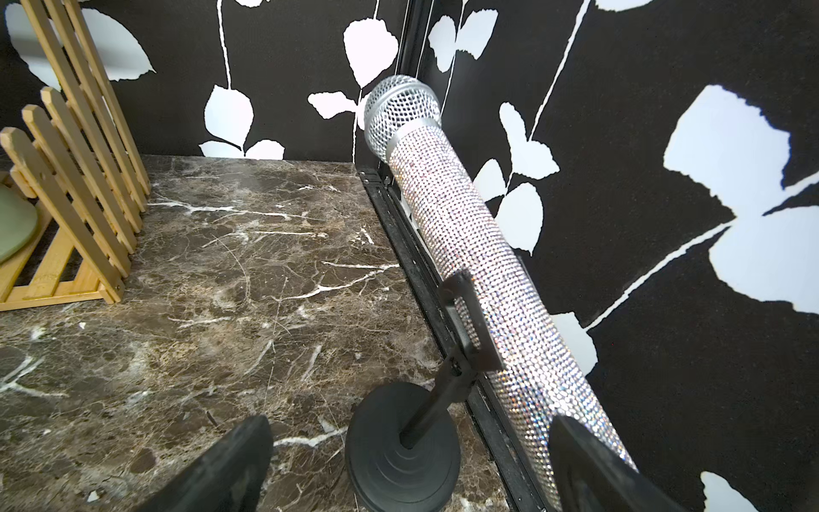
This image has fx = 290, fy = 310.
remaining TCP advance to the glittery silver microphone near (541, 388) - 2.6 centimeters.
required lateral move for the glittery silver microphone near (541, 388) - Right.
